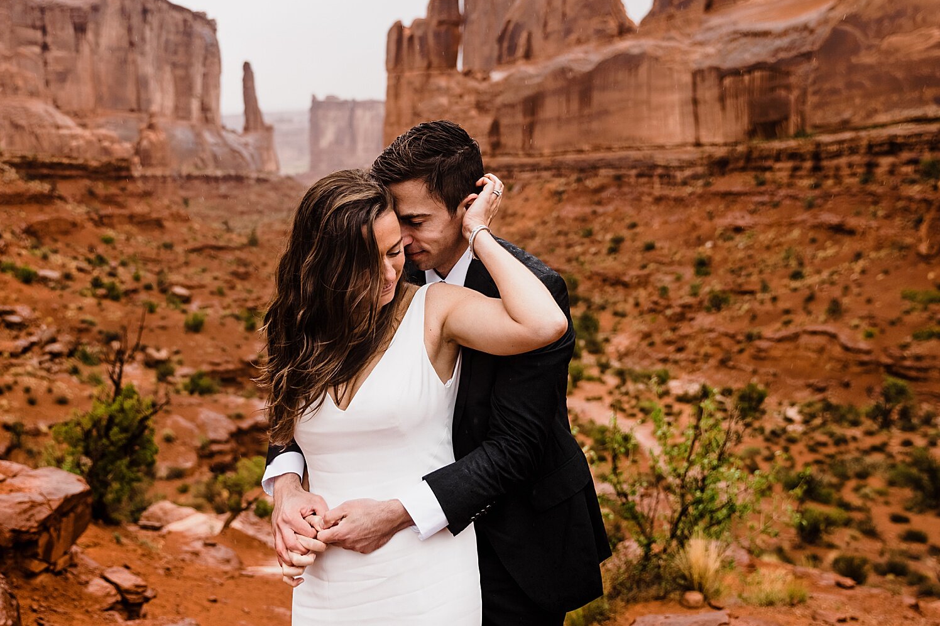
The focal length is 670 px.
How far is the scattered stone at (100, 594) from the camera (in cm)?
470.7
